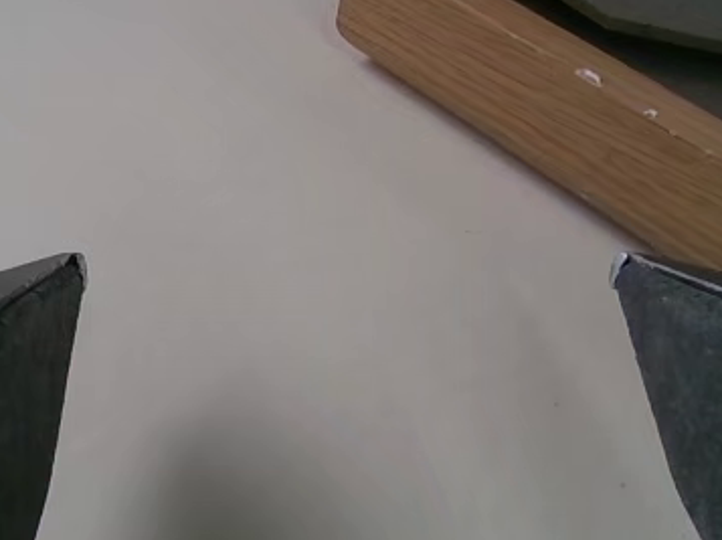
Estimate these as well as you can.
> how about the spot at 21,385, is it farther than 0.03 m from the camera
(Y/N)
Y
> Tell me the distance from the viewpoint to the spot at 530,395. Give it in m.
Approximately 0.138 m
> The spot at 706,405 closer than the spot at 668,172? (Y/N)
Y
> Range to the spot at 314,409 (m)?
Approximately 0.129 m
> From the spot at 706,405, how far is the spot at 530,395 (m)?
Approximately 0.053 m
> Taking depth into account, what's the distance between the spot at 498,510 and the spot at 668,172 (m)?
Approximately 0.066 m
